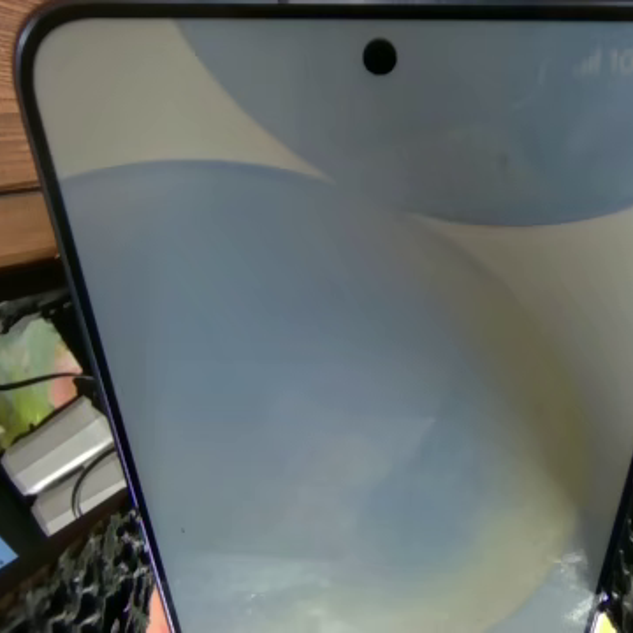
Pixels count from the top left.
Query: How far are the gripper fingertips from the phone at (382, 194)? [millimetres] Leave out the unit.
Result: 57
